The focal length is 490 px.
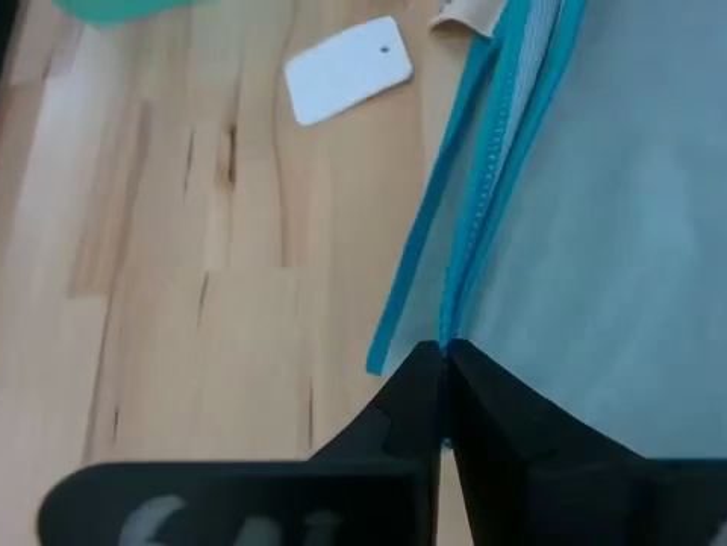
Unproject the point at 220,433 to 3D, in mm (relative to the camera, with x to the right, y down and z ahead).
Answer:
(-48, 54, 169)

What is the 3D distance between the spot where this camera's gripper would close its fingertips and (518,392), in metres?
0.03

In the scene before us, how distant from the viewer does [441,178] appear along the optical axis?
0.552ft

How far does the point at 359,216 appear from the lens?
17.6cm

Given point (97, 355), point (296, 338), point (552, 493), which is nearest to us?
point (552, 493)

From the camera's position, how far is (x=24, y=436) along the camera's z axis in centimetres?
19.6

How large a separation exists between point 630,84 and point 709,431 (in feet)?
0.36

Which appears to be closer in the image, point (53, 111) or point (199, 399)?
point (199, 399)

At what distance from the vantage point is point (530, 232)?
0.15 m

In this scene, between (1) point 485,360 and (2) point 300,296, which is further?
(2) point 300,296

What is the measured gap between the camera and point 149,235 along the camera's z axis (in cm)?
20.5

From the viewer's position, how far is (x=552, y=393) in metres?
0.14

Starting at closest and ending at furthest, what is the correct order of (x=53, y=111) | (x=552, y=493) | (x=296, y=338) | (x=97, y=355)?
1. (x=552, y=493)
2. (x=296, y=338)
3. (x=97, y=355)
4. (x=53, y=111)

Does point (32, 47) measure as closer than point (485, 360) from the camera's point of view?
No

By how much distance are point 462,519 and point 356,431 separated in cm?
9.2

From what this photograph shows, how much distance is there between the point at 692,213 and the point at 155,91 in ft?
0.72

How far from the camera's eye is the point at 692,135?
14.5 cm

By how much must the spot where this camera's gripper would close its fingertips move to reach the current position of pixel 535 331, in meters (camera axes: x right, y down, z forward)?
(0.034, -0.003, 0.035)

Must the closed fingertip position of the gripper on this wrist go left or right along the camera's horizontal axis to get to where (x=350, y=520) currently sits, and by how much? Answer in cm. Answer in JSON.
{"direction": "left", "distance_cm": 1.8}

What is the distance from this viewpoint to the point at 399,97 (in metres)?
0.18

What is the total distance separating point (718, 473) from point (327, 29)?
0.21 metres

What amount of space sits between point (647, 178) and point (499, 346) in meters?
0.07

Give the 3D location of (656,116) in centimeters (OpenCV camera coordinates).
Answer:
(9.4, -5.0, 15.0)

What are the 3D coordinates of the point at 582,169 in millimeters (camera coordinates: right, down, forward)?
(70, -33, 153)

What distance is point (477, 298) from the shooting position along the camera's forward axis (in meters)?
0.15

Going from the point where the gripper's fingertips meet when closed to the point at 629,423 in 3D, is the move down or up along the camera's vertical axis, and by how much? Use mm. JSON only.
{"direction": "down", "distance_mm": 21}

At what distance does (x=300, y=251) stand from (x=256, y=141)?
5.3cm
